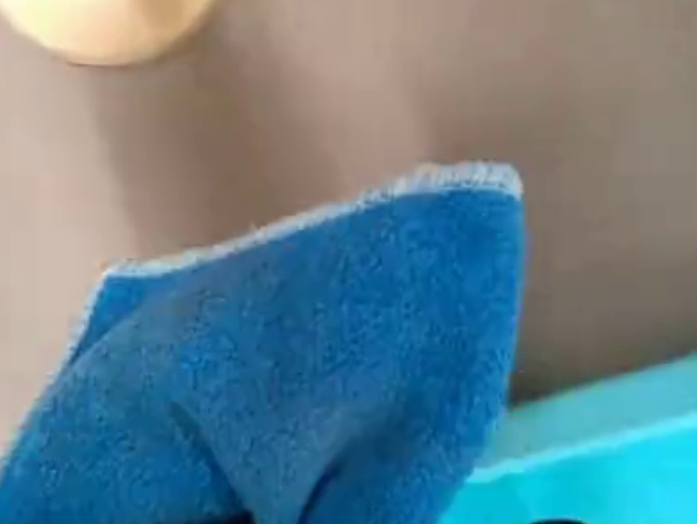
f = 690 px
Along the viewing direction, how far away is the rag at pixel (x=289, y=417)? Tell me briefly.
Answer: The rag at pixel (x=289, y=417) sits 12.3 centimeters from the camera.
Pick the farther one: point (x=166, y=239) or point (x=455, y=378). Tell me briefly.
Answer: Of the pair point (x=166, y=239) and point (x=455, y=378), the one farther out is point (x=166, y=239).
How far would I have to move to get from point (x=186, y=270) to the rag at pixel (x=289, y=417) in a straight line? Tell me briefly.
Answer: From point (x=186, y=270) to the rag at pixel (x=289, y=417) it is 3.9 centimeters.
